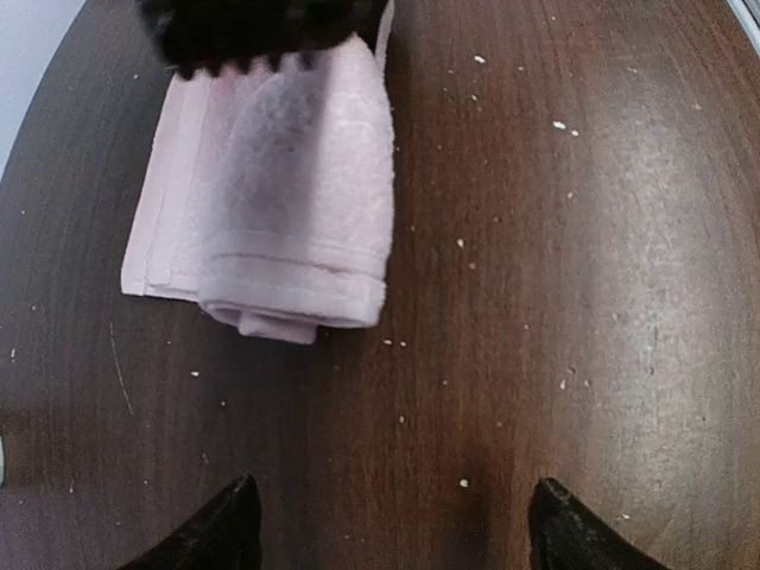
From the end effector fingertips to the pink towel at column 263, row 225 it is 3 in.
